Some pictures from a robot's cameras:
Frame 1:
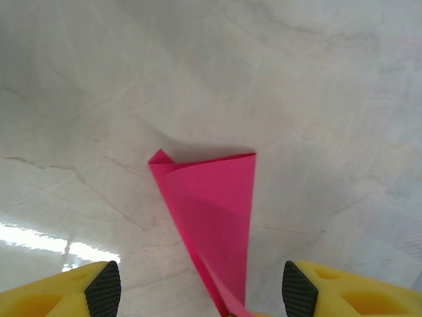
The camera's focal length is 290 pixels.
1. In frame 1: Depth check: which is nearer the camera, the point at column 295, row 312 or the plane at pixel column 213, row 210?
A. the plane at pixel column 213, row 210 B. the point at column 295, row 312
B
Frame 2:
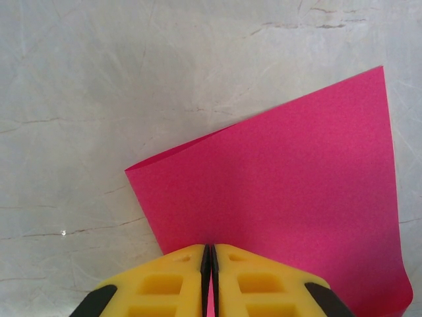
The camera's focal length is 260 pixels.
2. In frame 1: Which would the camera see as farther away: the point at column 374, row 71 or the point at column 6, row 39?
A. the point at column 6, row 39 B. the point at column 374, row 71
B
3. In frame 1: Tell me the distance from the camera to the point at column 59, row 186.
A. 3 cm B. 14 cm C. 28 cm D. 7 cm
B
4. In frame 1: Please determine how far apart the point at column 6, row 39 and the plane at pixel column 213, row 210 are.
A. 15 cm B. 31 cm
A
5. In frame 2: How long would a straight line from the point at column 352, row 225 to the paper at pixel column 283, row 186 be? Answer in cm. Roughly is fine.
4 cm
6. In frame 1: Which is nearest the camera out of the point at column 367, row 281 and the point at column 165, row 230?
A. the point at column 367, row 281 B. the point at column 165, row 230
A
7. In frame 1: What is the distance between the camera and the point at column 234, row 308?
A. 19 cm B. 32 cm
A
